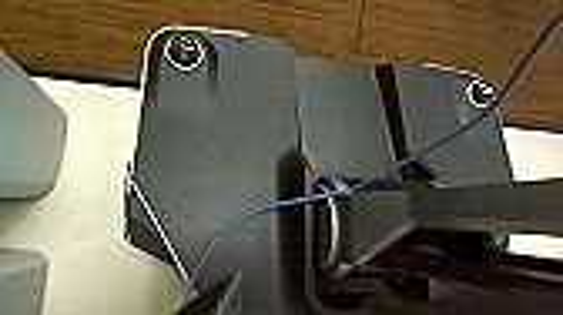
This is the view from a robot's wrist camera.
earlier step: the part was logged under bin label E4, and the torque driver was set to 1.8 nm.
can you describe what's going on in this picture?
a dark grey, plastic-looking piece with screws near its top corners fills the middle of the view, with a dark arm-like part reaching in from the right. a thin blue wire curves across it. behind it there's a pale surface, a brown wood-look area along the top, and some greyish shapes at the left edge.
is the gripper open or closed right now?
i can't tell from this view, since it isn't clear which parts are the fingers or whether they're apart.
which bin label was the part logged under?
bin label E4
camera to the surface at column 346, row 206 distance pls
[mm]
354 mm.
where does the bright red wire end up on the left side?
the wire is actually blue, not red, and it runs down toward the bottom of the view on the left.
